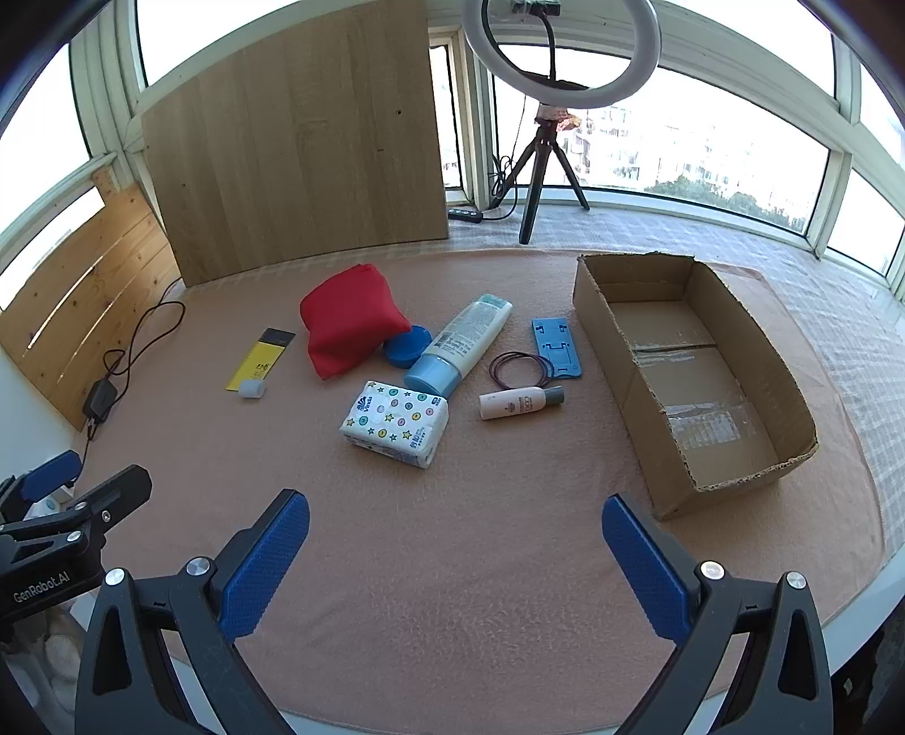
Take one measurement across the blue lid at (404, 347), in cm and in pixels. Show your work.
Real span ≈ 5.2 cm
Endpoints: (389, 363), (425, 327)
Span in pixels = √((425 - 389)² + (363 - 327)²) = 51 px
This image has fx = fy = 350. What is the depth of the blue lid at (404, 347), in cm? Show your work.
Distance = focal length · real span / span in pixels = 350 · 5.2 / 51 = 35.7 cm
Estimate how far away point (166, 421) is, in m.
0.330
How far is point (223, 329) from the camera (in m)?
0.423
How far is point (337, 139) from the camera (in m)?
0.385
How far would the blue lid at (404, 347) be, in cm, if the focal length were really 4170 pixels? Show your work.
Distance = focal length · real span / span in pixels = 4170 · 5.2 / 51 = 425.2 cm
